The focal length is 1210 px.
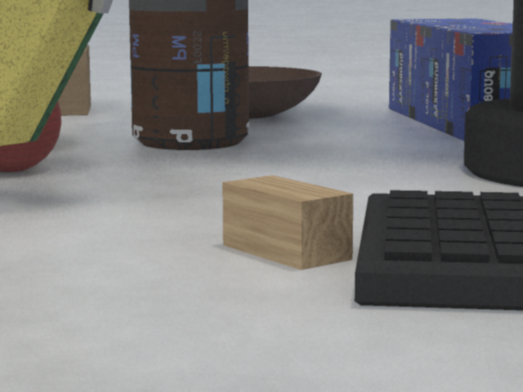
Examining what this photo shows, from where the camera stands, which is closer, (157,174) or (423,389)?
(423,389)

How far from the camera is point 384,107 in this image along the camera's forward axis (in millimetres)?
937

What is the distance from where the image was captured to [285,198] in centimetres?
45.4

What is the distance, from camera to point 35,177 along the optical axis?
2.108ft

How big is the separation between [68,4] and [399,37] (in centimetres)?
40.9

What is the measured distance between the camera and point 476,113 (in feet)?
2.086

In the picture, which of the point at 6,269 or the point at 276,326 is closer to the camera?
the point at 276,326

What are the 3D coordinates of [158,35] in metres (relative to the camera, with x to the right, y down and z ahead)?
(-0.061, -0.095, 0.716)

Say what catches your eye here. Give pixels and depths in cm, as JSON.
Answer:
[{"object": "block", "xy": [288, 221], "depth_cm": 45.4}]

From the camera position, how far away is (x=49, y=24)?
52.9 cm

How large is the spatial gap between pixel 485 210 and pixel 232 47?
0.937 feet

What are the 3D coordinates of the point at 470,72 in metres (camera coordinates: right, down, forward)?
(0.129, -0.076, 0.746)

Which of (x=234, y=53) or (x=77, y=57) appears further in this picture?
(x=234, y=53)

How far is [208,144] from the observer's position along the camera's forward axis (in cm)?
72.9

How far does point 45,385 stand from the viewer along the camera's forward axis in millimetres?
331

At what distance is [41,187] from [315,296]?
241 mm

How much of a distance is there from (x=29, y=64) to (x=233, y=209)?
0.124 meters

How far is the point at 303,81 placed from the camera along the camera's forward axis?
2.803ft
